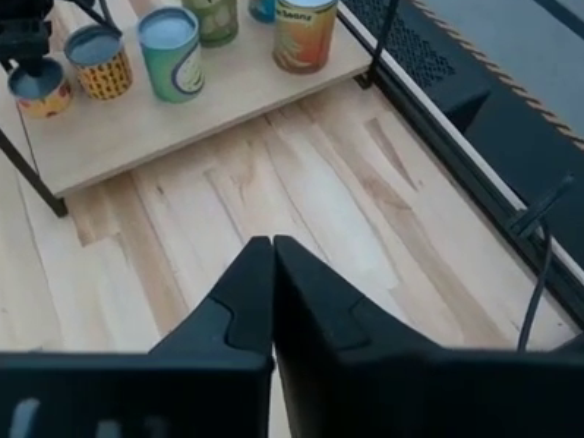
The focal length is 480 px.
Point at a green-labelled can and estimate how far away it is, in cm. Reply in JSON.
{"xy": [167, 28], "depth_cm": 50.3}
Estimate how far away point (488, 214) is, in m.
0.503
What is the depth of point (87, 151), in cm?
52.1
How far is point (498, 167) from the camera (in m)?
1.482
